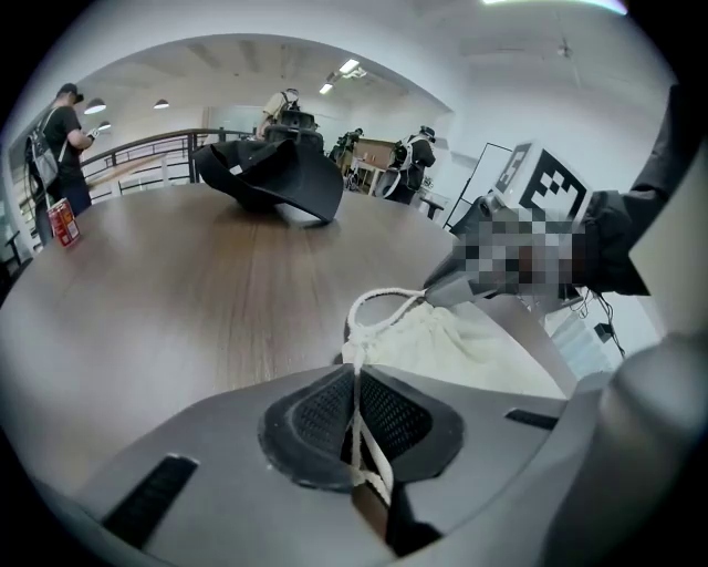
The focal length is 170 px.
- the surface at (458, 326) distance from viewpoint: 15 cm
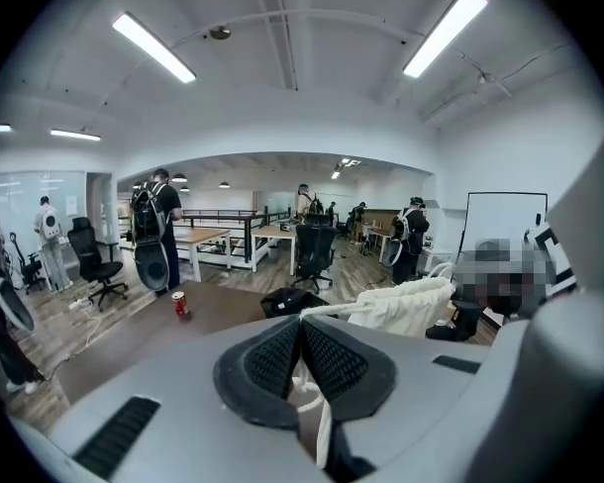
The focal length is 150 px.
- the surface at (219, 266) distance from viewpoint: 263 cm
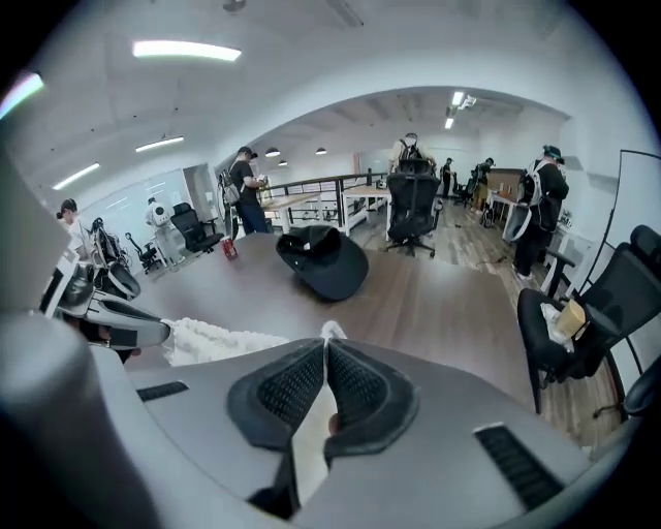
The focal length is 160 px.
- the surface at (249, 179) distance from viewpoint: 154 cm
